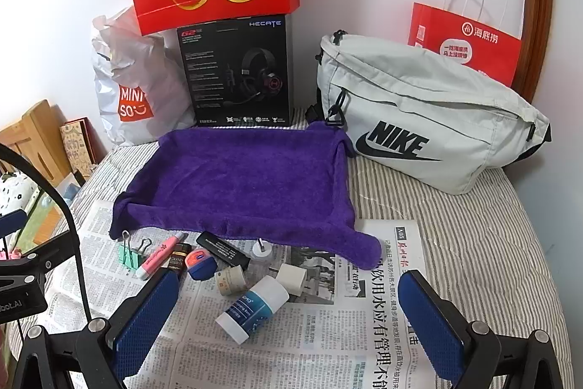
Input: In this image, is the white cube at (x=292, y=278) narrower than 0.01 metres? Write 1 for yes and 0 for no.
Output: 0
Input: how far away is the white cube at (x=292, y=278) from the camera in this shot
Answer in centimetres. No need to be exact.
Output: ~26 centimetres
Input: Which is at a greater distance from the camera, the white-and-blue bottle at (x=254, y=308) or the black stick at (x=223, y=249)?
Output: the black stick
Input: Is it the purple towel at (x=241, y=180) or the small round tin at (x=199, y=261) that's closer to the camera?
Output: the small round tin
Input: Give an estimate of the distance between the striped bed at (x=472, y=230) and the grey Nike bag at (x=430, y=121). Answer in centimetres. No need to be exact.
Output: ~18 centimetres
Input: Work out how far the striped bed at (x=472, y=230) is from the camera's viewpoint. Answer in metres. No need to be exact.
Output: ~0.32 metres
